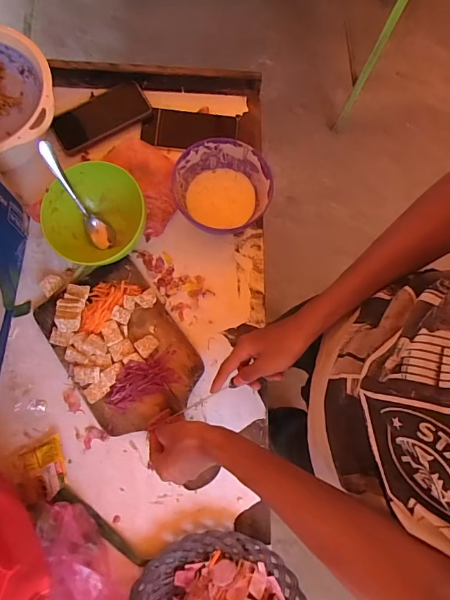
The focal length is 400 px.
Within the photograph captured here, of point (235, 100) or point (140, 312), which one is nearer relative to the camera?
point (140, 312)

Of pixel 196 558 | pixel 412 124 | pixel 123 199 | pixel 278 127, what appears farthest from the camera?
pixel 412 124

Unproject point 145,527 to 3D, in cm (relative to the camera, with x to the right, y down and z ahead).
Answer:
(-10.8, 30.6, 53.8)

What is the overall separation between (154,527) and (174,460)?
14.2cm

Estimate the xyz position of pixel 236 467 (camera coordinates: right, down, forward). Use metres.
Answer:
(0.011, 0.168, 0.401)

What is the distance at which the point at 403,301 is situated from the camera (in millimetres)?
361

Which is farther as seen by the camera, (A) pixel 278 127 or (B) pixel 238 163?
(A) pixel 278 127

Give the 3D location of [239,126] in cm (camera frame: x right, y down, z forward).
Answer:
(2.7, -31.8, 73.2)

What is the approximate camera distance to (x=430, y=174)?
1.634 metres

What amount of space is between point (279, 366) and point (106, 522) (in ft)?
1.056

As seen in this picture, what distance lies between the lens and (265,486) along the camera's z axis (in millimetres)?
373

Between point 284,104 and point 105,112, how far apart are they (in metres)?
0.979

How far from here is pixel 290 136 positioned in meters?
1.515

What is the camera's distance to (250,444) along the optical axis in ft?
1.390

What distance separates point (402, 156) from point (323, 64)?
484 mm

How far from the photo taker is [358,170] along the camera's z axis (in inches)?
62.61

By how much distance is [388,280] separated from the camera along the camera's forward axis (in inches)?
16.53

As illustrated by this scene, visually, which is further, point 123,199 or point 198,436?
point 123,199

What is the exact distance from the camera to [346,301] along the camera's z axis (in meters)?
0.436

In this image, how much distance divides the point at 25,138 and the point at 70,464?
0.470m

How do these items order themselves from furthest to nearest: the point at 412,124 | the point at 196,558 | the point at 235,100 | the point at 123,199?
the point at 412,124 > the point at 235,100 > the point at 123,199 > the point at 196,558

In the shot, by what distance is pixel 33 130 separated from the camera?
584 mm

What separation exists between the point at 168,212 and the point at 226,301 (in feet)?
0.567
